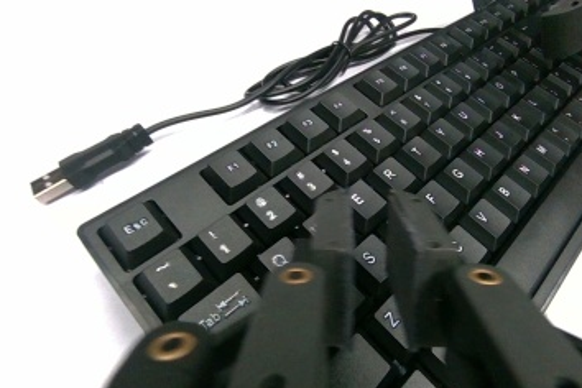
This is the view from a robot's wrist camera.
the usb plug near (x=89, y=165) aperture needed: 0.5 inches
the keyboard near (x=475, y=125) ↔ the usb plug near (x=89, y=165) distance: 6.6 inches
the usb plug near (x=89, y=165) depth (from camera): 5.5 inches
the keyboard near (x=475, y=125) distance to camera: 6.7 inches
